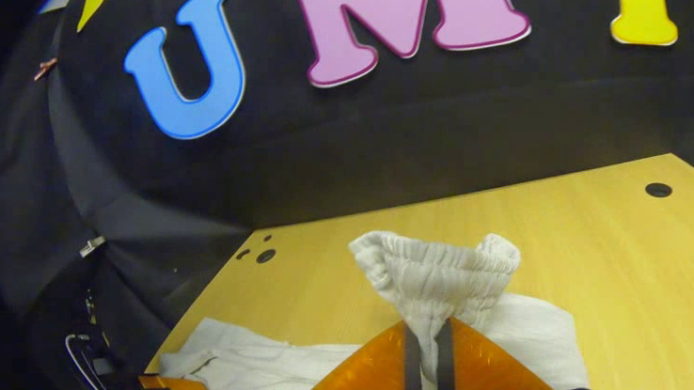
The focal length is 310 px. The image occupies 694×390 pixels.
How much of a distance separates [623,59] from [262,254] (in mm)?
906

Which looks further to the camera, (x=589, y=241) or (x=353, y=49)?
(x=353, y=49)

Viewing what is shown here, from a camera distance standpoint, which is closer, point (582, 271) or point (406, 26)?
point (582, 271)

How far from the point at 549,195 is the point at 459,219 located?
193 mm

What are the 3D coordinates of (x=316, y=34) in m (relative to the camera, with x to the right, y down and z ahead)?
(-0.067, -0.299, 0.438)

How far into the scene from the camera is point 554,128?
45.3 centimetres

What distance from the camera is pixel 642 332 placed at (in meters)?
0.171

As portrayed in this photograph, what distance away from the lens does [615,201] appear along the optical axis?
0.383 meters

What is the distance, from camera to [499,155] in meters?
0.523

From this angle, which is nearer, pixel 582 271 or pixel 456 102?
pixel 582 271

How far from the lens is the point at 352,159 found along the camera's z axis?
0.598 metres

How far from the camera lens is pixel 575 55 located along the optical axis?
0.348 m

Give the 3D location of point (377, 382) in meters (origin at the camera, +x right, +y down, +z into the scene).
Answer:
(0.006, 0.069, 0.081)

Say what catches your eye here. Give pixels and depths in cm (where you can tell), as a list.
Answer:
- trousers (248,374)
- gathered elastic waistband (437,269)
- table (664,298): 18.2 cm

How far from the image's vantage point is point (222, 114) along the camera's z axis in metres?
0.567

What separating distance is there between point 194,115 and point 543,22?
0.688 meters

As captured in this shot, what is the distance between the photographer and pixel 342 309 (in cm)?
44.2

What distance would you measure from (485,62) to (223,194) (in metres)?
0.678
